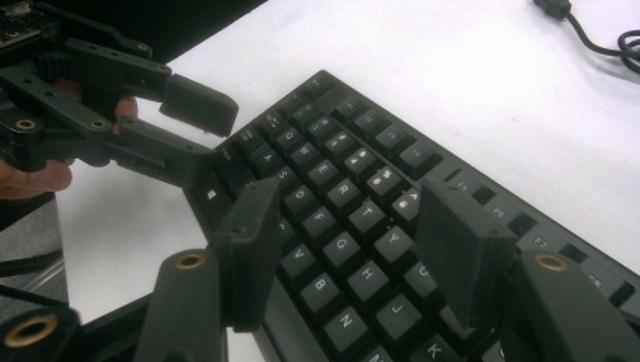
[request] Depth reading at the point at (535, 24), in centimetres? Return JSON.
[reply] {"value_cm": 23.1}
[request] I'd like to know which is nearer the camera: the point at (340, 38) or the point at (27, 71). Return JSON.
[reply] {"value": "point at (27, 71)"}
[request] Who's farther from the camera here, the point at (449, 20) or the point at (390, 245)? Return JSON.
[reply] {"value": "point at (449, 20)"}
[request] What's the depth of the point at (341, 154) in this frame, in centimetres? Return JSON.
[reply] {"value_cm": 18.3}
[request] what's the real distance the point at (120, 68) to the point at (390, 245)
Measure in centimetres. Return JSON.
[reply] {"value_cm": 16.9}
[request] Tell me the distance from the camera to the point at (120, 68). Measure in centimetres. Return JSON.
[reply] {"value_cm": 17.7}
